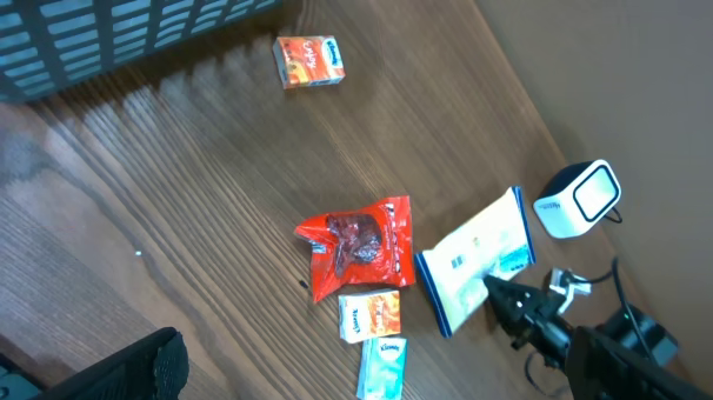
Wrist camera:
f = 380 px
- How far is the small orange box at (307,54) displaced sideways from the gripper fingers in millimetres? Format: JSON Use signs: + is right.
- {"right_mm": -80}
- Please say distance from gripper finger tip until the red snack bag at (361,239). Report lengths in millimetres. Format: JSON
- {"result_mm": 331}
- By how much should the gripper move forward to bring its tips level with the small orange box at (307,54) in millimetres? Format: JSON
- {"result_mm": 400}
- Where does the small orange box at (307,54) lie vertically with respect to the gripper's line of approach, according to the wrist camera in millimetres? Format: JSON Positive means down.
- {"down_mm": -43}
